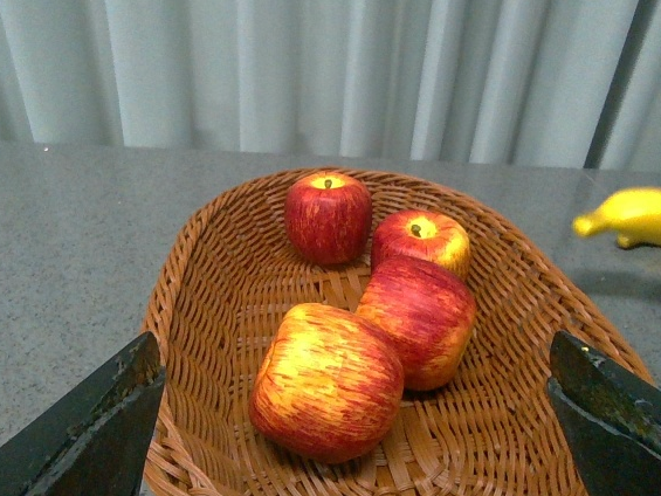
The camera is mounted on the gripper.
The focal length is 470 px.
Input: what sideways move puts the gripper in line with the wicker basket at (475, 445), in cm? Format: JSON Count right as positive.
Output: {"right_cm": 7.9}
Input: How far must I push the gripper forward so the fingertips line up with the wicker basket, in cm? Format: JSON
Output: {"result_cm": 7.6}
